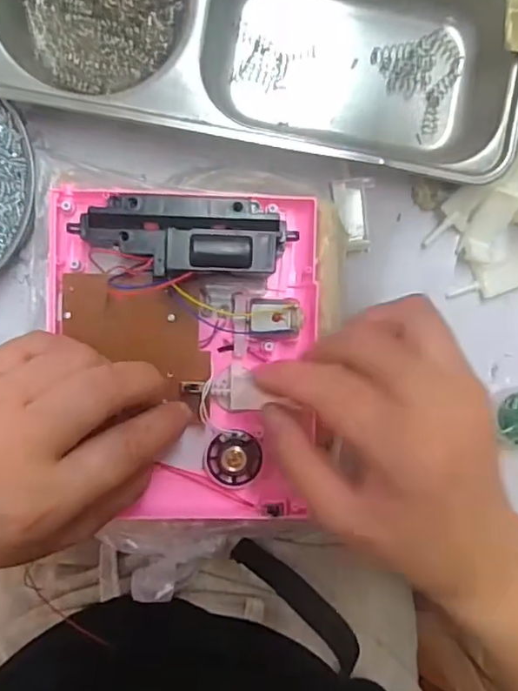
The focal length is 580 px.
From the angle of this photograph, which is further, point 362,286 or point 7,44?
point 362,286

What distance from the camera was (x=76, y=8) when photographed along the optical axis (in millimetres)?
291

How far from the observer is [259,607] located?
0.394 metres

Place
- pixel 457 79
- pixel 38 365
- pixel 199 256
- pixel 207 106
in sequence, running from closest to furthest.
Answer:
pixel 38 365 < pixel 199 256 < pixel 207 106 < pixel 457 79

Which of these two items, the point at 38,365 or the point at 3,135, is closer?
the point at 38,365

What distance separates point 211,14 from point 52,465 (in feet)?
0.756

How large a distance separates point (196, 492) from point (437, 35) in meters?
0.280

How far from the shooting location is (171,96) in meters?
0.289

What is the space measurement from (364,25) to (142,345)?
0.704 feet

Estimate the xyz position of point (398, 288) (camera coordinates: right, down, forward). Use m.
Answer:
(0.081, -0.033, 0.341)

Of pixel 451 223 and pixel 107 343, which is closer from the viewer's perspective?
pixel 107 343

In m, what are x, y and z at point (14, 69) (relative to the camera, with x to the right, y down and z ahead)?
(-0.120, -0.135, 0.280)

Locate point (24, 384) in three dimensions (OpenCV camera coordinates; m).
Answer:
(-0.093, 0.015, 0.229)

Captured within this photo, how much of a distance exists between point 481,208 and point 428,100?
0.224ft

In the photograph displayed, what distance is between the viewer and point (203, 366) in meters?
0.293

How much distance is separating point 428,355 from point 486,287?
5.08 inches

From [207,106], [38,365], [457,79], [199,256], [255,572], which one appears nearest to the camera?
[38,365]

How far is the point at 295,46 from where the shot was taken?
0.319 metres

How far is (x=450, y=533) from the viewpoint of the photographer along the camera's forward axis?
0.218 m

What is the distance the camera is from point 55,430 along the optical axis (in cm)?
22.2

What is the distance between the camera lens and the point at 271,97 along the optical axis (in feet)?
1.050

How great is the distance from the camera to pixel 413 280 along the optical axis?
0.341 metres

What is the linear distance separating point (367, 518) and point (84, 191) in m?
0.199
